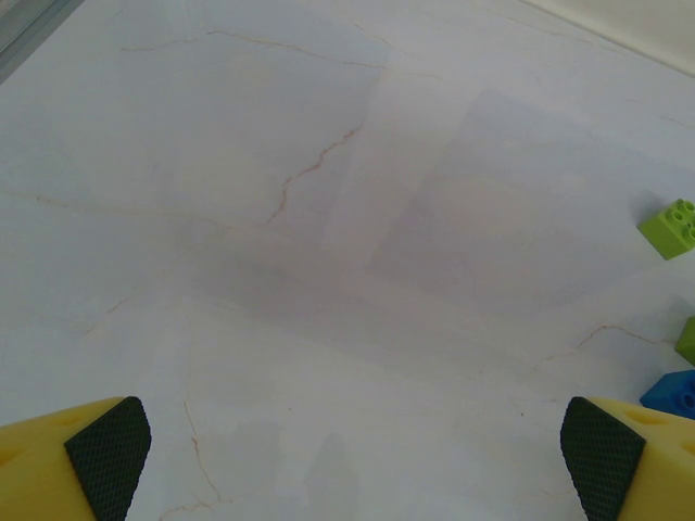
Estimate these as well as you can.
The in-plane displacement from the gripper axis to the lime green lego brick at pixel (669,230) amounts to 22cm right and 4cm down.
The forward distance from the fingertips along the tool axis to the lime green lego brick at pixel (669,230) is 21cm.
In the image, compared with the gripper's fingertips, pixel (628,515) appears lower.
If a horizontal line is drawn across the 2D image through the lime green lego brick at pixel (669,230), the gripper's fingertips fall below it.
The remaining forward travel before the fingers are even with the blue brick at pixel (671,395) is 12cm.
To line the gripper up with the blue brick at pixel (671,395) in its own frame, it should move 19cm right and 11cm down.
